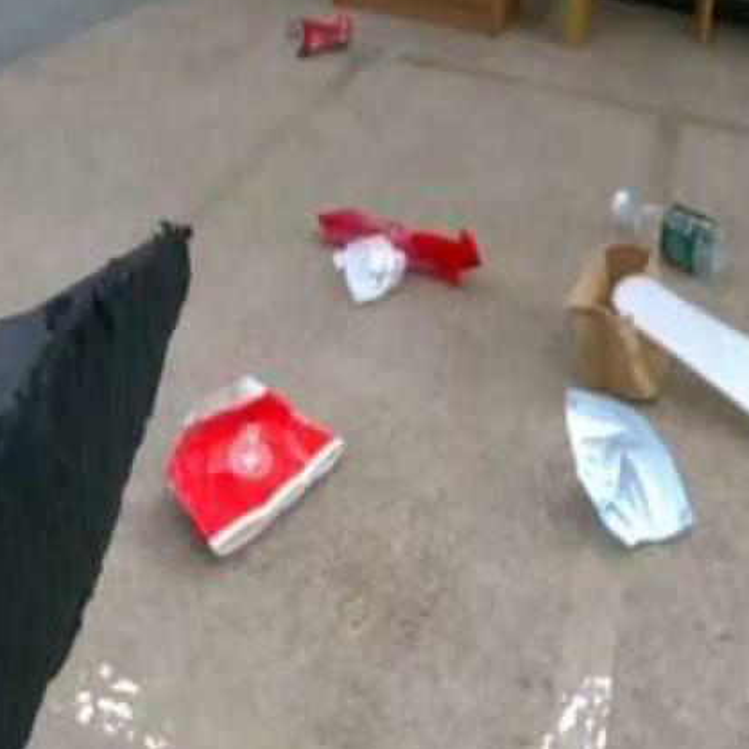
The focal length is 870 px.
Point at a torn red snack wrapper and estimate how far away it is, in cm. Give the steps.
Position in the image: (246, 457)
Edges: (185, 508), (294, 409)
Size in the image = sqrt((294 - 185)**2 + (508 - 409)**2) = 147 px
True size ~ 13.5 cm
Distance = focal length * true size / size in the image = 870 * 13.5 / 147 = 79.9 cm
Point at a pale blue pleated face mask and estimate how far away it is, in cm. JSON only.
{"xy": [629, 475], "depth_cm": 81.8}
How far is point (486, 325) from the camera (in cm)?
104.8
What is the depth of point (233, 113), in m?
1.463
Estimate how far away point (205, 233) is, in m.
1.141
